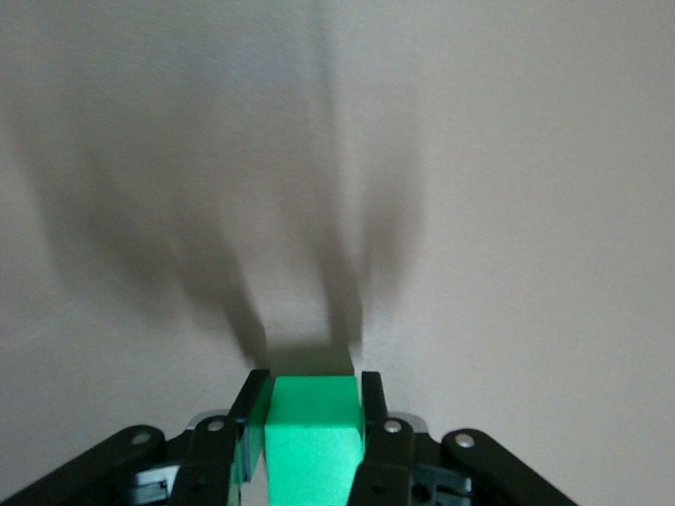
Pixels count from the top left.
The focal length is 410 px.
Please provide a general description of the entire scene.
A black two-fingered gripper is at the bottom of the view, with a bright green block between its fingers. Behind it is a plain, pale surface on which several soft, overlapping shadows fall. The rest of the surface is empty.
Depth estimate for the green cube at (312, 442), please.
13.2 centimeters
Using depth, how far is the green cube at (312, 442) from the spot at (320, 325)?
4.3 centimeters
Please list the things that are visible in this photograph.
The photograph shows a green block, a black gripper with two fingers, and a pale surface with shadows on it.
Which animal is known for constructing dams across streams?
The beaver.
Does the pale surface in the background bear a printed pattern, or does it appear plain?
The pale surface appears plain, with no printed pattern.
